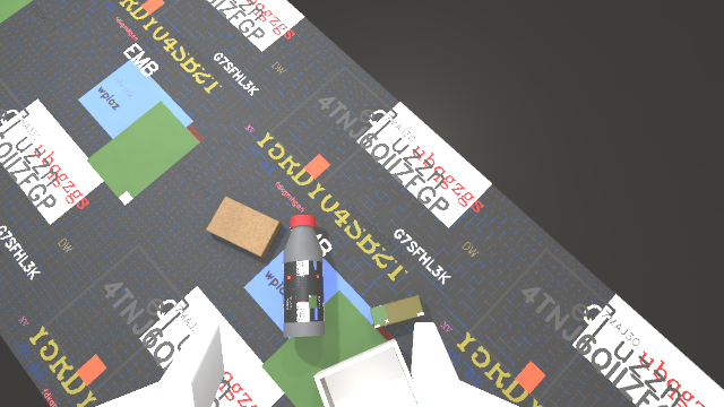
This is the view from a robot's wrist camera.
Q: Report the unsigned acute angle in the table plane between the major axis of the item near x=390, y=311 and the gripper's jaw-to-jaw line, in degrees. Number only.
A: 15
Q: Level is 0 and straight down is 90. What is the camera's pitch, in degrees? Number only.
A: 75
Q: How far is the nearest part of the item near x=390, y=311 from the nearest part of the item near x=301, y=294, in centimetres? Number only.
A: 5
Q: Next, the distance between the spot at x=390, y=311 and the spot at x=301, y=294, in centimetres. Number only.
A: 10
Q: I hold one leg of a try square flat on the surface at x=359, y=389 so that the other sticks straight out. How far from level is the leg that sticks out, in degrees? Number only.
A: 90
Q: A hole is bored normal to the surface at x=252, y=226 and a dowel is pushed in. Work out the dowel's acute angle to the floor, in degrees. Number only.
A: 90
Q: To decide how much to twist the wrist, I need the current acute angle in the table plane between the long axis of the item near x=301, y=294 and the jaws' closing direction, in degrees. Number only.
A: 87
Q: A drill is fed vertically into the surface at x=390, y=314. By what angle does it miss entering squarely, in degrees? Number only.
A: 0
